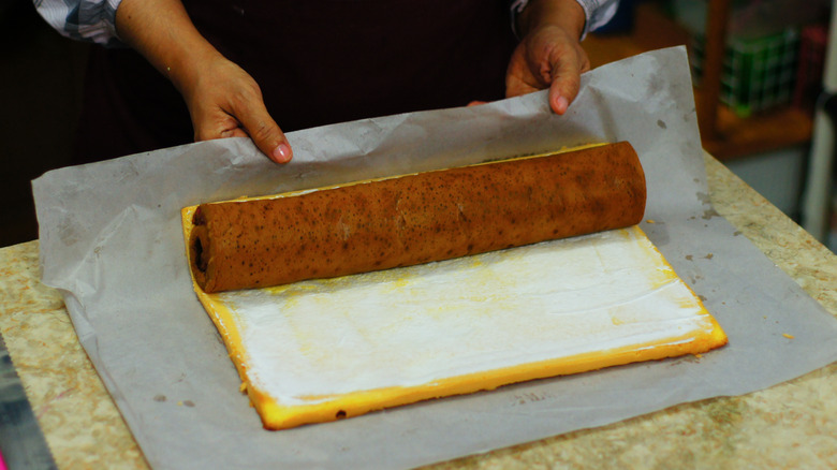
Estimate the distance from the camera to the rolled sponge cake at (414, 219). [centimeters]
96.3 centimetres.

Estimate the actual length of the rolled sponge cake at (414, 219). [centimeters]
36.0 centimetres.

